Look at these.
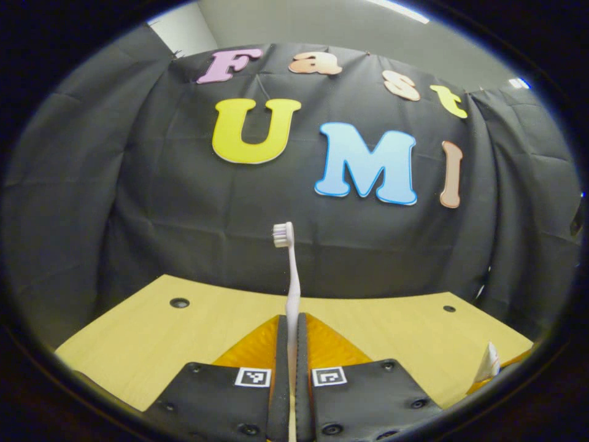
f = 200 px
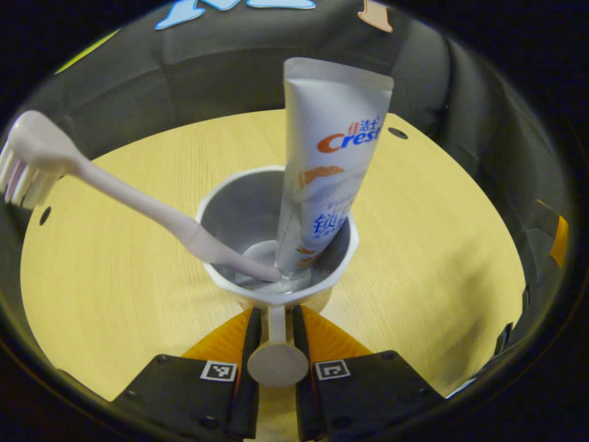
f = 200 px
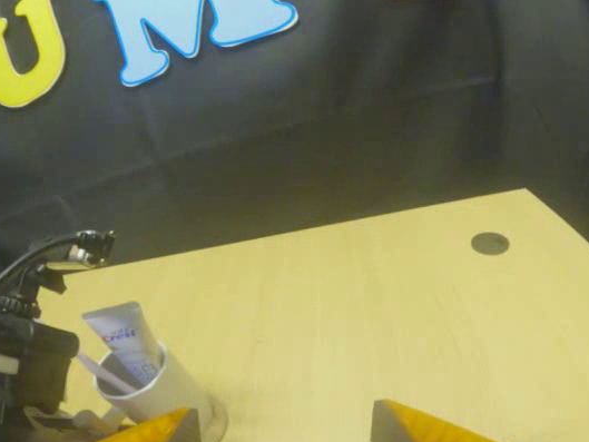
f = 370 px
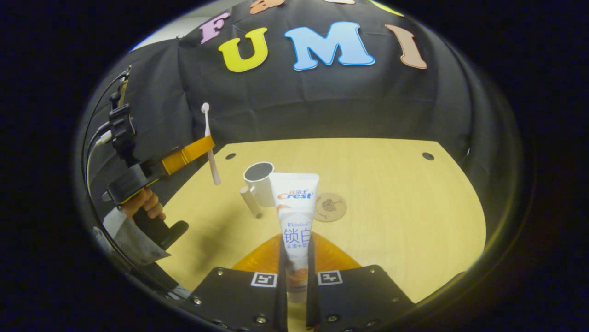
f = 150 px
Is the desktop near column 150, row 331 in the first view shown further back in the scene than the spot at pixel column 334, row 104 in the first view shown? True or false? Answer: false
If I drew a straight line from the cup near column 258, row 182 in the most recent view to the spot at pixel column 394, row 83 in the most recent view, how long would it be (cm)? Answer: Close to 64.5 centimetres.
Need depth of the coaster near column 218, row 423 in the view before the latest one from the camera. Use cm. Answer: The camera is 28.7 centimetres from the coaster near column 218, row 423 in the view before the latest one.
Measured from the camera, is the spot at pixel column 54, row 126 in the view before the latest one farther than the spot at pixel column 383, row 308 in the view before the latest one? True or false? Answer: true
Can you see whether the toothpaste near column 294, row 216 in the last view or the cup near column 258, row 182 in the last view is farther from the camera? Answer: It would be the cup.
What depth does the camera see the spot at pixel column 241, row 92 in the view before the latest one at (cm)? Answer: That's 54.9 centimetres.
